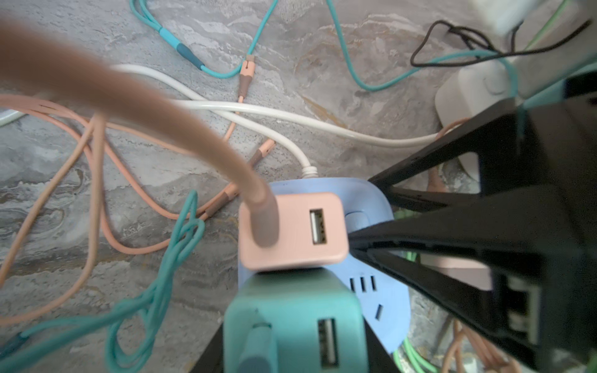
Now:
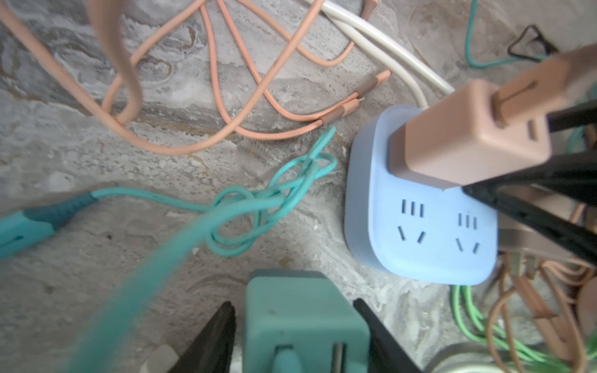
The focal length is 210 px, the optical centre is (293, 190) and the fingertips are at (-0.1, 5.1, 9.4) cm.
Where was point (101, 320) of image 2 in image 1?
out of view
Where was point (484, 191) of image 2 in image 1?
[363, 254]
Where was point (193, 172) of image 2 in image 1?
[91, 302]
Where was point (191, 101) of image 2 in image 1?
[84, 236]
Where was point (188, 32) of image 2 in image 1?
[77, 174]
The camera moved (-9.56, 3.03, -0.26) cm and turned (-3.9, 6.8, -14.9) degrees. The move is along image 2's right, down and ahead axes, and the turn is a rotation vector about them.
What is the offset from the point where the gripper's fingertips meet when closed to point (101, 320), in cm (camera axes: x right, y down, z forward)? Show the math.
In image 1: out of view, so can't triangulate
Depth ≈ 9.9 cm
Right of the camera ≈ -9.1 cm
Down from the camera ≈ 5.8 cm
From the fingertips = (right, down, depth) - fingertips = (-9.1, 5.8, 9.9) - (-0.1, 5.1, 9.4) = (-9.0, 0.7, 0.5) cm
Between the fingers? no
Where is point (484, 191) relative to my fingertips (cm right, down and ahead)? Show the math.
In image 1: (363, 254)
Lens distortion: small
With the camera's turn undone = (363, 254) rotated by (3.9, -6.8, 14.9) degrees = (319, 249)
Parallax in x = 319 - 484 = -165 px
Pixels from centre = 319 - 293 = 26 px
Depth = (focal length · move right - pixels from centre · move ahead) / parallax = (210 · (-9.56) - 26 · (-0.26)) / (-165) = (-2007.6 - (-6.76)) / (-165) = -2000.84 / (-165) = 12.1 cm
Right of the camera = (x - centre x) · depth / focal length = (484 - 293) · 12.1 / 210 = 11.0 cm
Down from the camera = (y - centre y) · depth / focal length = (191 - 190) · 12.1 / 210 = 0.1 cm
From the fingertips = (right, down, depth) - fingertips = (11.0, 0.1, 12.1) - (-0.1, 5.1, 9.4) = (11.1, -5.0, 2.7) cm
Between the fingers? no
